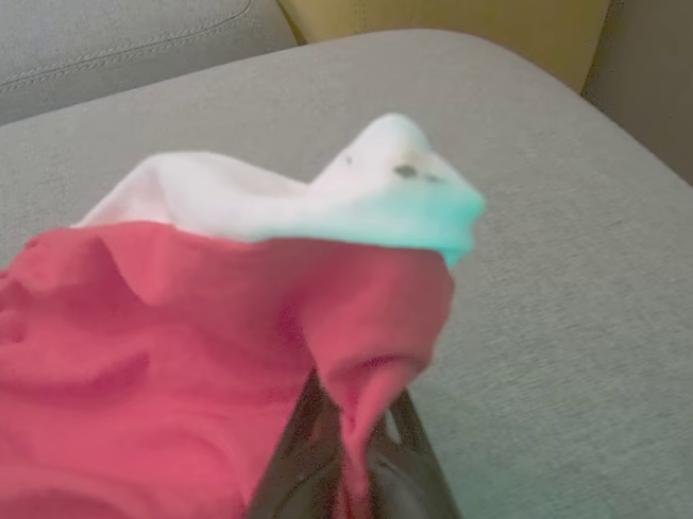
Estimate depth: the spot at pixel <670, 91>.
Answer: About 563 millimeters.
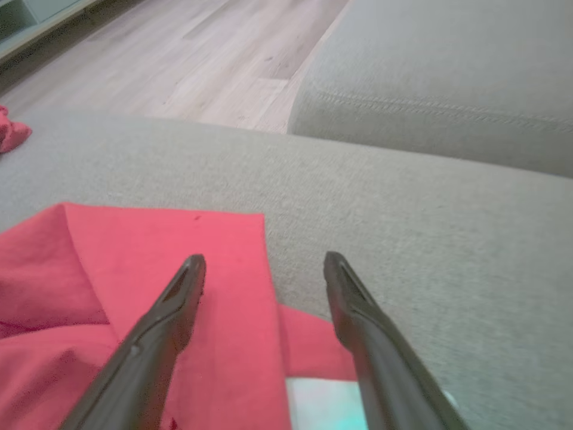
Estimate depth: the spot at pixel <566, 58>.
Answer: About 332 millimeters.
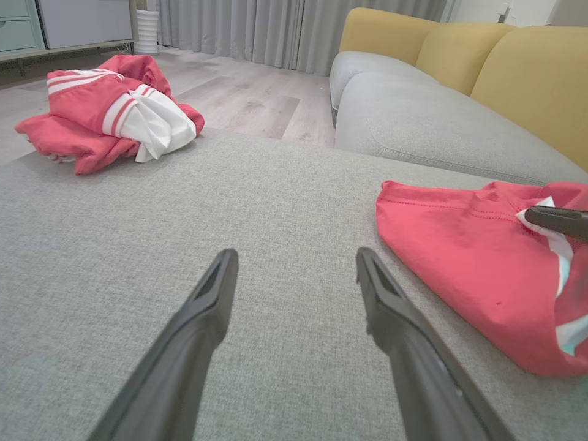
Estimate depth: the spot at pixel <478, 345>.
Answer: About 175 millimeters.
